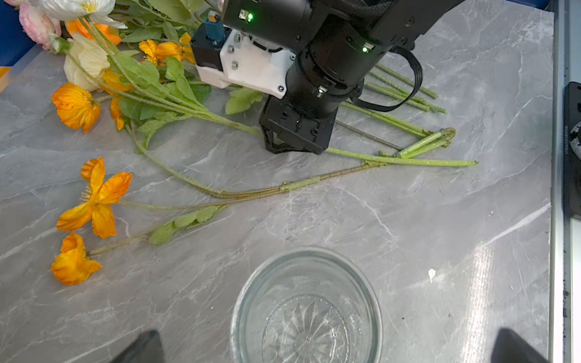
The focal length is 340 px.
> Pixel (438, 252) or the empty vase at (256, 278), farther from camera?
pixel (438, 252)
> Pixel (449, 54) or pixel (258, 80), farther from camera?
pixel (449, 54)
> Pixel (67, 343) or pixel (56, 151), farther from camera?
pixel (56, 151)
